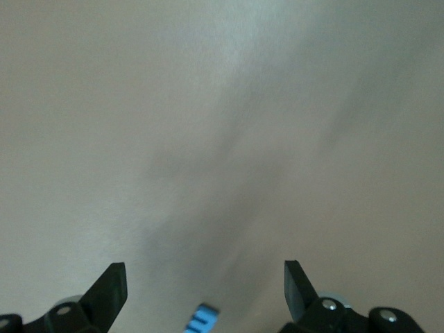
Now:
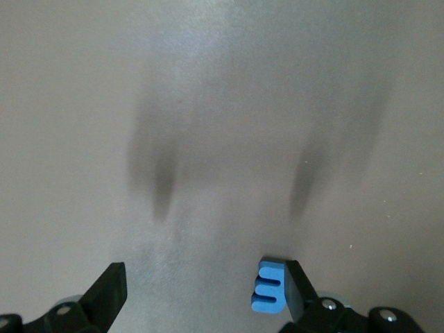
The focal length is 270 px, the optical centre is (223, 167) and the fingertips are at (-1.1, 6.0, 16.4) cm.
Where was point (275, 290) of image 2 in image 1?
[202, 326]
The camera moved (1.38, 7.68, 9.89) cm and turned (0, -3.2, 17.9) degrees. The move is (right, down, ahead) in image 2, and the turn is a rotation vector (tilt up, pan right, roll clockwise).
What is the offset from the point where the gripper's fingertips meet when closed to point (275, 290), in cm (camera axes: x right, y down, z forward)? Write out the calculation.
Same point in image 1: (202, 326)
Lens distortion: small, but the parallax is too slight for a reliable depth
Depth by eye ≈ 19.0 cm
Right of the camera = (x - centre x) * depth / focal length = (275 - 223) * 19.0 / 270 = 3.7 cm
Down from the camera = (y - centre y) * depth / focal length = (290 - 167) * 19.0 / 270 = 8.7 cm
Offset = (right, down, depth) - fingertips = (3.7, 8.7, 19.0) - (-1.1, 6.0, 16.4) = (4.8, 2.7, 2.6) cm
Is that point where the fingertips would close? no
